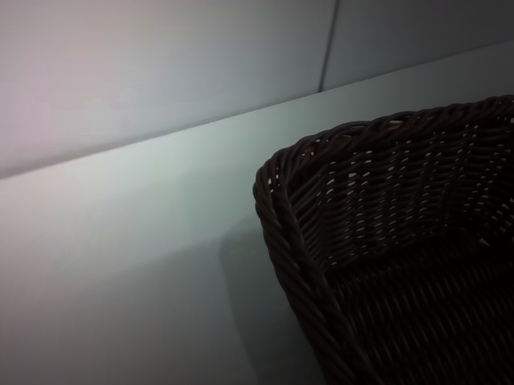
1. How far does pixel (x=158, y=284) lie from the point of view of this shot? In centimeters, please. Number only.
38.3
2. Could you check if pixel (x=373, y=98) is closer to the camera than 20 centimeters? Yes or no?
no
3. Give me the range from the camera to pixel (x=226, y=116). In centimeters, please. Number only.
52.2
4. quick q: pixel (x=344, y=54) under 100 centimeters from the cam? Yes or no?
yes
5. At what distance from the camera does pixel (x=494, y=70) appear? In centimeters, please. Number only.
54.9
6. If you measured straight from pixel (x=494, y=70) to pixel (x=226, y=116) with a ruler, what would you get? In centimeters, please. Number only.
30.2
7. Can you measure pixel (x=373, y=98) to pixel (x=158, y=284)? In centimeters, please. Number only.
29.8
